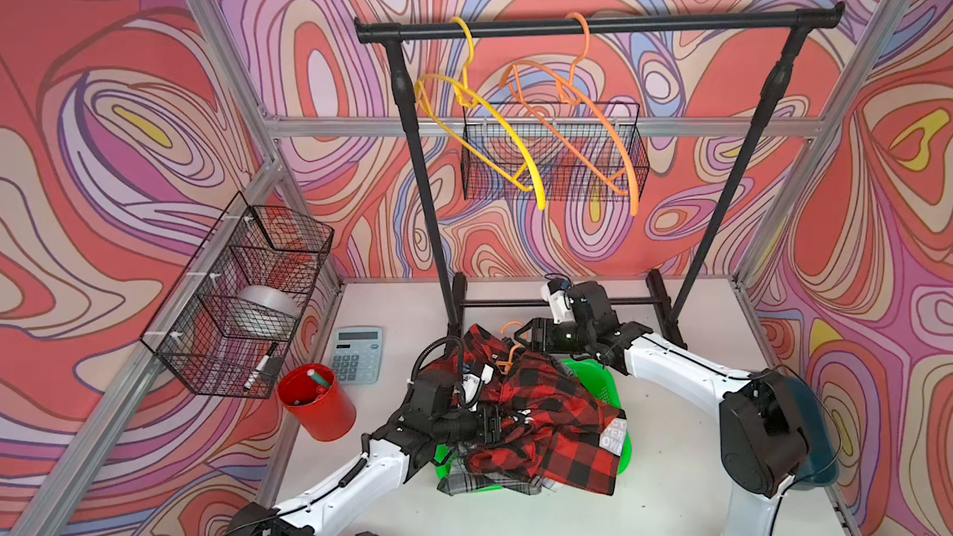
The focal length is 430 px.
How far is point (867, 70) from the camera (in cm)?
81.3
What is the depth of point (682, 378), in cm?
57.6
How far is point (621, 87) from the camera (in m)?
0.876
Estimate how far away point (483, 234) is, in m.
1.153
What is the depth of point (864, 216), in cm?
82.0
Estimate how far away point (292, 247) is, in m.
1.011
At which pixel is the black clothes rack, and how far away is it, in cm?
(793, 24), 58.4 cm
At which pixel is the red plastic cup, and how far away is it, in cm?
(310, 391), 84.6 cm
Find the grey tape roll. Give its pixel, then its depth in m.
(271, 312), 0.714 m
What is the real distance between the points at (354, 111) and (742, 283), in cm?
112.6
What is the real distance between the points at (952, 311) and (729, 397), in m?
0.446
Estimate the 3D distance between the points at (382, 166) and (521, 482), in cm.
76.5
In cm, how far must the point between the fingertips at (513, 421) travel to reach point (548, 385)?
9.6
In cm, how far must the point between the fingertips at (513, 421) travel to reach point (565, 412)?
10.8
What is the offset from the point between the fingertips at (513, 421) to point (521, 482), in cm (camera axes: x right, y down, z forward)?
1.5, 8.5, -8.5
